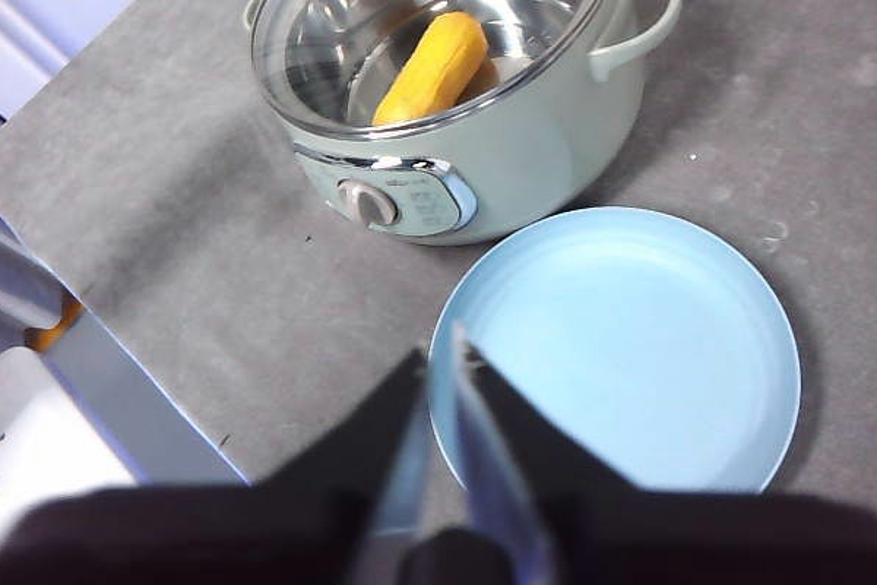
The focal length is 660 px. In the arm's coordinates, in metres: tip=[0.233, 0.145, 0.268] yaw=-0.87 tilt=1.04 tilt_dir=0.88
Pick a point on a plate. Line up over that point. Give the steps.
Plate: pixel (696, 323)
Going straight down, the gripper lands at: (588, 578)
Offset right in the picture ≈ 0.077 m
Offset up in the picture ≈ 0.124 m
Picture right, in the arm's axes = (cos(yaw), sin(yaw)) = (cos(-0.87), sin(-0.87)) = (0.645, -0.764)
Picture up, in the arm's axes = (-sin(yaw), cos(yaw)) = (0.764, 0.645)
Move = offset right × picture right + offset up × picture up = 0.077 × (0.645, -0.764) + 0.124 × (0.764, 0.645) = (0.144, 0.021) m
Target = tip + move = (0.233, 0.145) + (0.144, 0.021) = (0.377, 0.166) m
Length of the move = √(0.144² + 0.021²) = 0.146 m
Lined up to begin with (within 0.02 m)? 0.146 ≥ 0.02, so no
